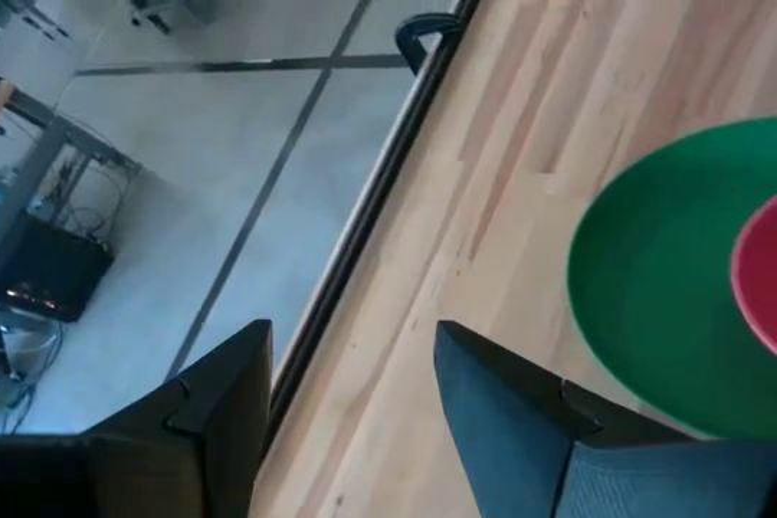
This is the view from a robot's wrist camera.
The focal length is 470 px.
Side of the round green plate at (666, 331) with respect to the end effector: left or right?
Right, judging by the image.
how far forward must the claw go to be level with the round green plate at (666, 331)
Approx. 0.235 meters.
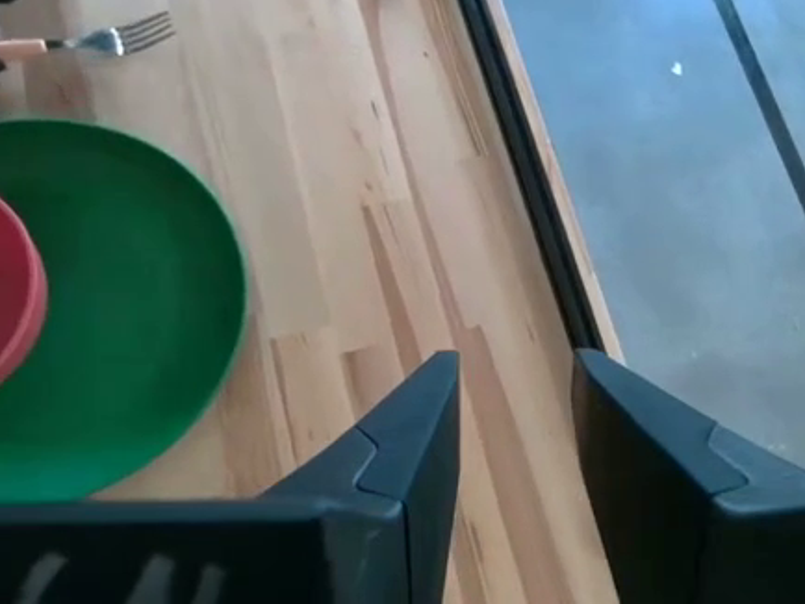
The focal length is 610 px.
Side of the round green plate at (112, 388) with respect to the end effector: left or right?
Left, judging by the image.
how far forward must the claw go to be level with the round green plate at (112, 388)
Approx. 0.259 meters.
